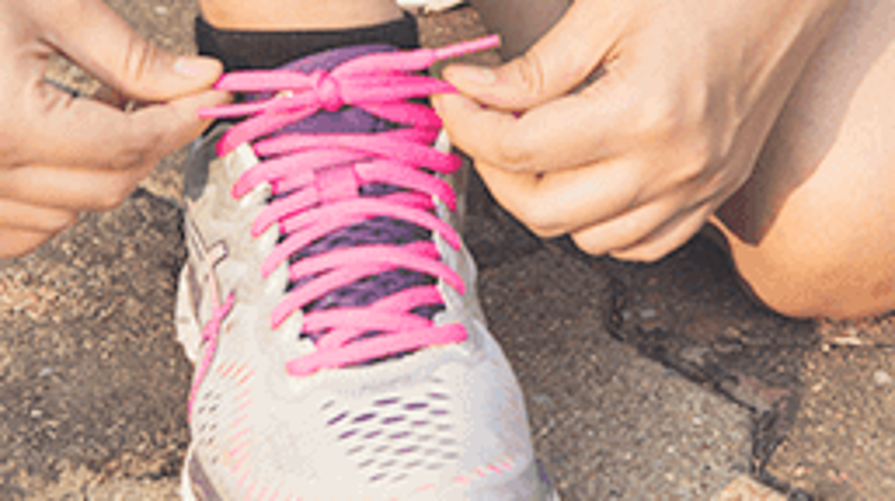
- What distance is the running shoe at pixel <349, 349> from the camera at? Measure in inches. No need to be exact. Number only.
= 39
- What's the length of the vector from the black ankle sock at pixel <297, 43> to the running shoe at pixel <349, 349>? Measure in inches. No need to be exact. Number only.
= 3
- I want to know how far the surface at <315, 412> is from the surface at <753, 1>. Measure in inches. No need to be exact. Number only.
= 6
